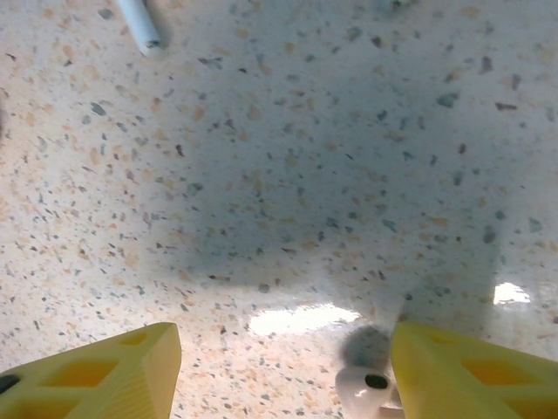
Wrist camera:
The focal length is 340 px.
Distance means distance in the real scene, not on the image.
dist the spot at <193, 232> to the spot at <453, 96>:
7.9cm.
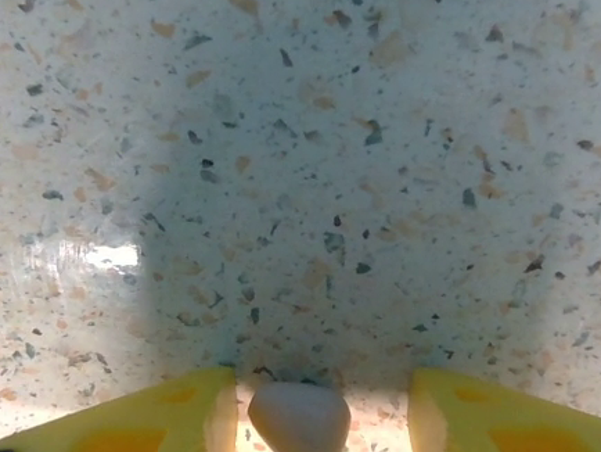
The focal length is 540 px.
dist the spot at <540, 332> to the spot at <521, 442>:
2.1cm.
